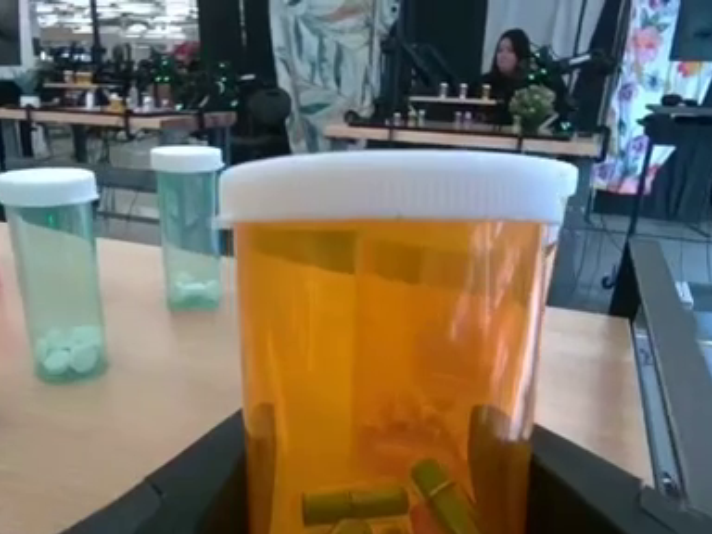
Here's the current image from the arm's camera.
After turning the image a quarter turn clockwise, would the orange pill bottle at 390,399 sit below or above the green bottles at 63,297?

Below

Seen from the camera, would moving rightward make the gripper's sideways miss of the green bottles at 63,297 worse?

Yes

Is `depth(the green bottles at 63,297) - depth(the orange pill bottle at 390,399)` negative or positive?

Positive

Suppose you skip the orange pill bottle at 390,399 except when it is farther from the camera than the green bottles at 63,297. Do you skip the orange pill bottle at 390,399?

Yes

